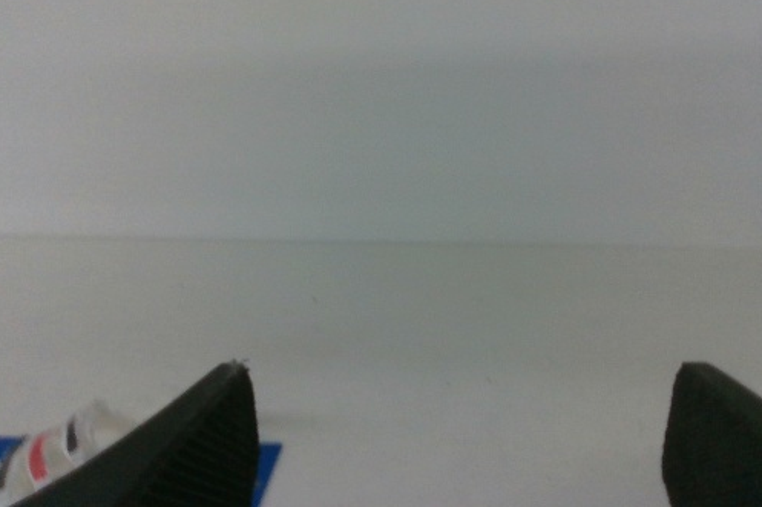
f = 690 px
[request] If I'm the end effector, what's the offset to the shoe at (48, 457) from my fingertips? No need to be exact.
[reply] It needs 0.22m to the left, 0.19m down and 0.23m forward.
